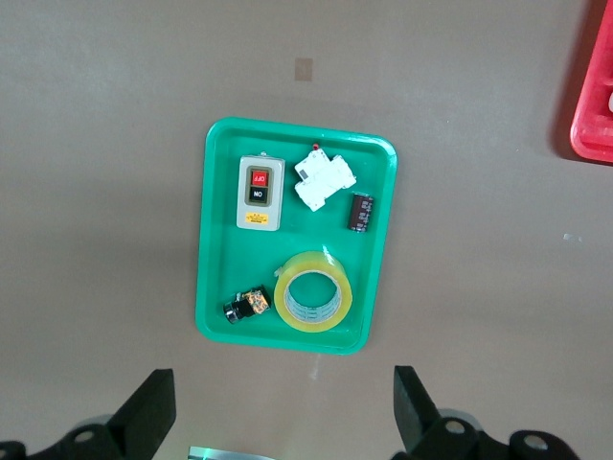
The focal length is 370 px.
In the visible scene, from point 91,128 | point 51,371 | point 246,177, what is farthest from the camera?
point 51,371

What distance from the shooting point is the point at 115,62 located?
505 millimetres

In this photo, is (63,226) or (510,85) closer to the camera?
(510,85)

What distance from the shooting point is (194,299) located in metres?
0.58

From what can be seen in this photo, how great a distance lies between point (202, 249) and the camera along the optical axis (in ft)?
1.75

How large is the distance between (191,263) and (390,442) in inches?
18.23

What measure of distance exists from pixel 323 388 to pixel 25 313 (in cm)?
49.6

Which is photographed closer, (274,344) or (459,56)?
(459,56)

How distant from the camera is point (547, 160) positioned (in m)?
0.54

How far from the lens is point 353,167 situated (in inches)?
21.15

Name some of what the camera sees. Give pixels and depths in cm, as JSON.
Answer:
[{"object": "tape", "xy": [314, 303], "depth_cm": 58.5}]

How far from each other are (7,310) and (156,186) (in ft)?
1.06

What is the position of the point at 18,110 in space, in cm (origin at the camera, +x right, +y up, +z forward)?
(-40.9, 17.4, 51.8)

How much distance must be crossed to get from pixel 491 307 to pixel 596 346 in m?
0.20

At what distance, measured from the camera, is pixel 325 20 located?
495mm

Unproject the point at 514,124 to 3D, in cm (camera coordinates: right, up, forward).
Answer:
(29.4, 15.7, 52.7)

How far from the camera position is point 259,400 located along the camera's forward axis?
0.63 m

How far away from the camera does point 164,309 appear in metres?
0.59
